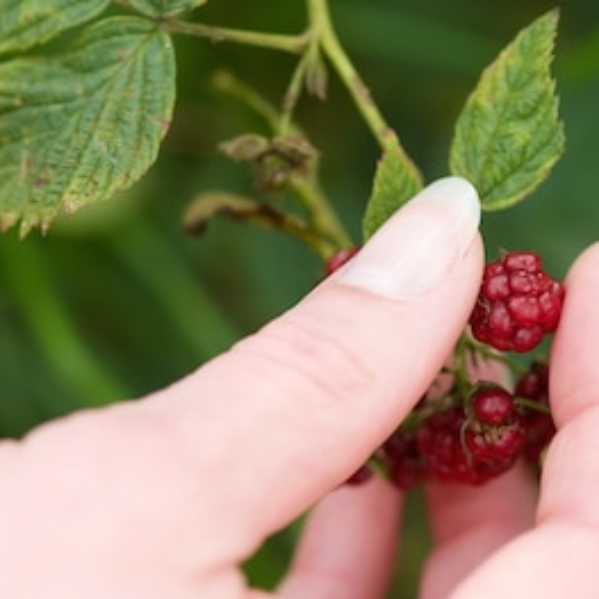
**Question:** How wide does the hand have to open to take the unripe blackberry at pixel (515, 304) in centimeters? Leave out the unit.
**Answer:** 1.4

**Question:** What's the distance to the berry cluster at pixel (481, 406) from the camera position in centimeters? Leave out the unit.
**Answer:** 29.9

